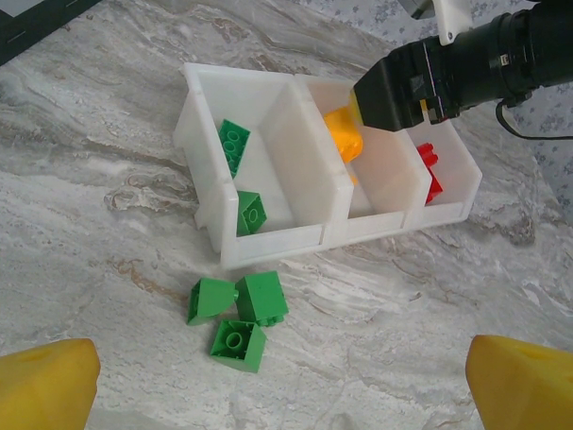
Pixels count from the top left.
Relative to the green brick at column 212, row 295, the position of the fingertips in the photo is lower.
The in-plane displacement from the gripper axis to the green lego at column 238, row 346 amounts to 3 centimetres to the left and 14 centimetres down.
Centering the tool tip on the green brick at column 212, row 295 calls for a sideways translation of 5 centimetres to the left.
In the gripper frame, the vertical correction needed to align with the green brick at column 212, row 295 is 11 centimetres down.
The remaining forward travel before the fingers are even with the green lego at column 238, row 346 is 15 centimetres.
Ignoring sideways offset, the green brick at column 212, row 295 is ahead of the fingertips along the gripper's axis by 17 centimetres.
